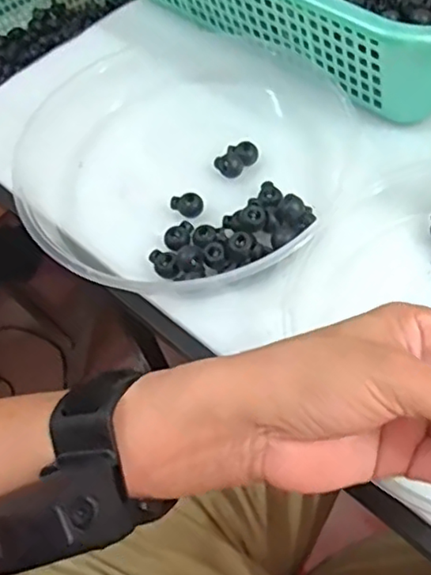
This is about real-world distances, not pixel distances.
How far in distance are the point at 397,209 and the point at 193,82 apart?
8.07 inches

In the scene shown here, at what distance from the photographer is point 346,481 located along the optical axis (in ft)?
0.901

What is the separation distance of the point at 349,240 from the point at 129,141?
0.186 metres

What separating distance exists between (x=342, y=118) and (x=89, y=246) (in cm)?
20.5

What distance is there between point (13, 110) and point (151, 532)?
1.233 feet

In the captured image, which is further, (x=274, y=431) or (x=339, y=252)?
(x=339, y=252)

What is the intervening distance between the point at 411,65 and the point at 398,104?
46mm

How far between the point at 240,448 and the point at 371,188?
0.734 ft

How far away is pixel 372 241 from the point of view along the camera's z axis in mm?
410

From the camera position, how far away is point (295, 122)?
1.553 feet

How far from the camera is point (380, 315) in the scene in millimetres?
274

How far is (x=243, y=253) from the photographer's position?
399 mm

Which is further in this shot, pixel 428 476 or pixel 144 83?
pixel 144 83

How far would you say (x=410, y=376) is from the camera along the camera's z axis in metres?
0.237

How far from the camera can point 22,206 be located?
1.404 ft

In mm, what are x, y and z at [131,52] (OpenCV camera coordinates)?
(-65, -190, 523)

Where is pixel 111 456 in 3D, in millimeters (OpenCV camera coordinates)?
(-44, 73, 272)

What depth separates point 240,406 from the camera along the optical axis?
259mm

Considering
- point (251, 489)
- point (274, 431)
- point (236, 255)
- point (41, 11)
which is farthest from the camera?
point (41, 11)

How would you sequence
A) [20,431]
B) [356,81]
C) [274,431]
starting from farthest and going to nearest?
1. [356,81]
2. [20,431]
3. [274,431]

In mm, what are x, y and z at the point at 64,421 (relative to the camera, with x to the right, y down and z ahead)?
(-67, 61, 289)

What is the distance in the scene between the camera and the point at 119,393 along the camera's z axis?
28.2cm

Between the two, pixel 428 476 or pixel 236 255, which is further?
pixel 236 255
